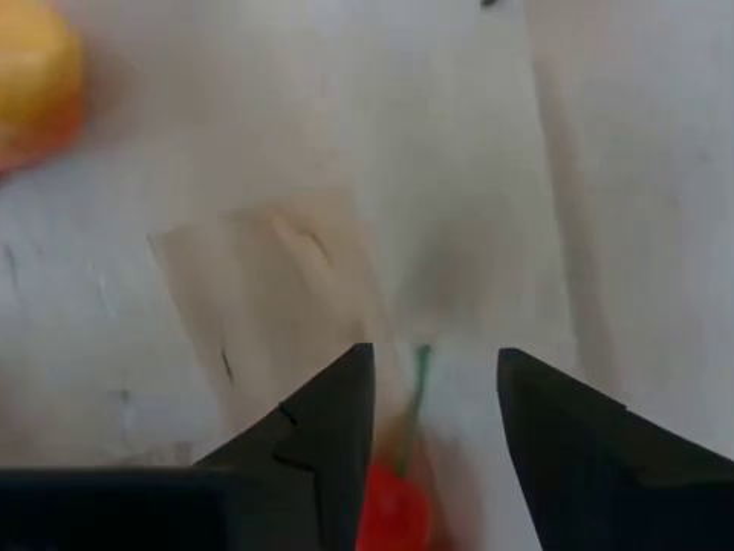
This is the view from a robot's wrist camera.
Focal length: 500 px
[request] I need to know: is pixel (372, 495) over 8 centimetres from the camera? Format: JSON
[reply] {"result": true}
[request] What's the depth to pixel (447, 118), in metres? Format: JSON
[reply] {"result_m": 0.103}
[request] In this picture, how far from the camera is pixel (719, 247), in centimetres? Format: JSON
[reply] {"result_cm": 11.7}
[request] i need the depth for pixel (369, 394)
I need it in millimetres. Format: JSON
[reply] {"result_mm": 92}
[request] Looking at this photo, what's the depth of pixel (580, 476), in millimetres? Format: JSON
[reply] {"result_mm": 68}
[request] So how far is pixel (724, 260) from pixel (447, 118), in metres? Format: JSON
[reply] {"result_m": 0.080}
